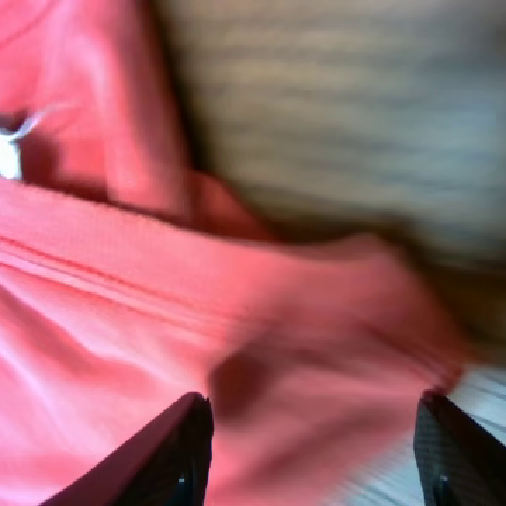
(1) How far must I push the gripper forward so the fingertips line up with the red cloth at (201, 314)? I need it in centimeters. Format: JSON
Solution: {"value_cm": 2.3}
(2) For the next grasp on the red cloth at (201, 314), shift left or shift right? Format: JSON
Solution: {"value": "left"}
